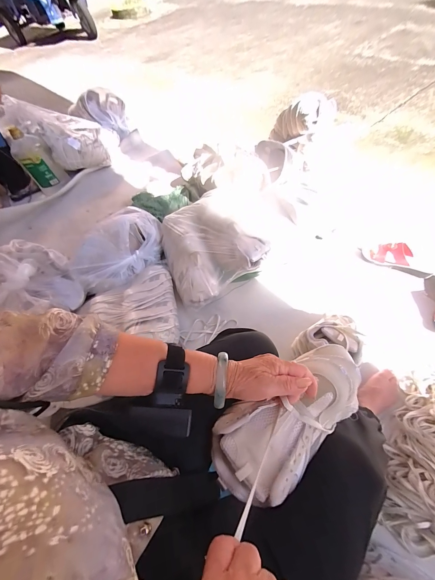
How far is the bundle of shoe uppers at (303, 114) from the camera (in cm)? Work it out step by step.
Edges: (268, 137), (335, 101)
Real size: about 31.3 cm
Apparent size = sqrt((335 - 268)^2 + (137 - 101)^2) = 76 px
Focal length: about 250 px
Distance from the camera = focal length * real size / apparent size = 250 * 31.3 / 76 = 103.0 cm
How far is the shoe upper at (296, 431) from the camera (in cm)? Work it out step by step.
Edges: (218, 478), (360, 370)
Real size: about 23.8 cm
Apparent size = sqrt((360 - 218)^2 + (478 - 370)^2) = 178 px
Distance from the camera = focal length * real size / apparent size = 250 * 23.8 / 178 = 33.4 cm
